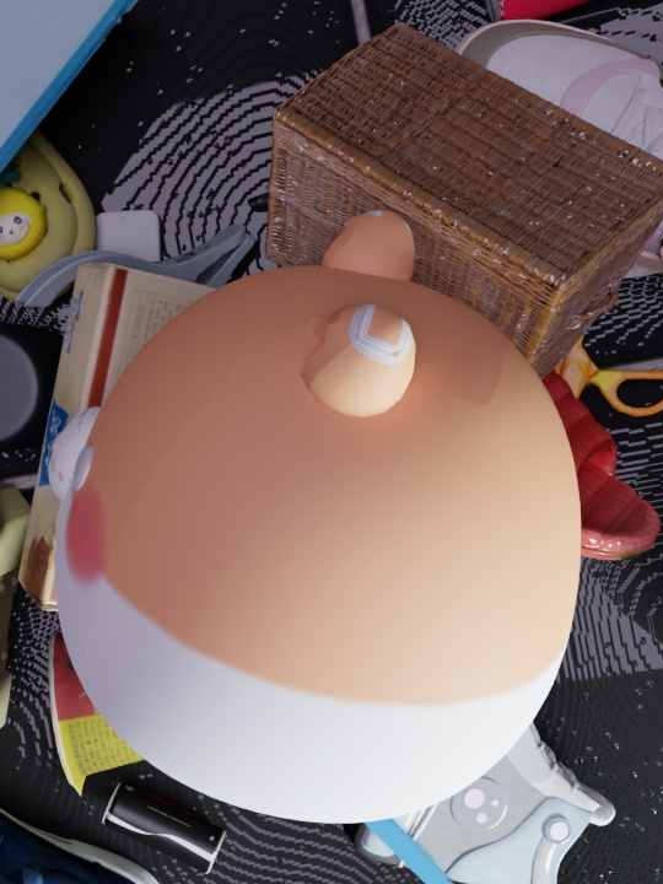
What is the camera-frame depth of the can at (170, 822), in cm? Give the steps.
Edge pixels: (110, 799), (219, 853)
Real size across the line of sight ≈ 8.4 cm
Size in the image = sqrt((219 - 110)^2 + (853 - 799)^2) = 122 px
Focal length ≈ 1130 px
Depth = focal length * real size / size in the image = 1130 * 8.4 / 122 = 77.8 cm
